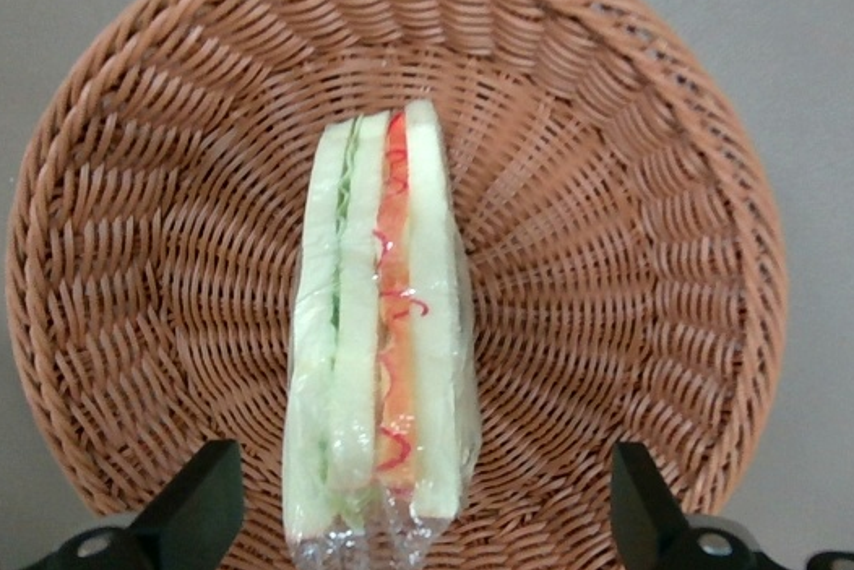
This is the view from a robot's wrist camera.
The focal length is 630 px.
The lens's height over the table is 28 centimetres.
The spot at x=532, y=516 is 2 centimetres above the table.
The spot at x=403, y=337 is 10 centimetres above the table.
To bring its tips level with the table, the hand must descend 13 centimetres.
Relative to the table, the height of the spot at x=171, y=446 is 3 centimetres.
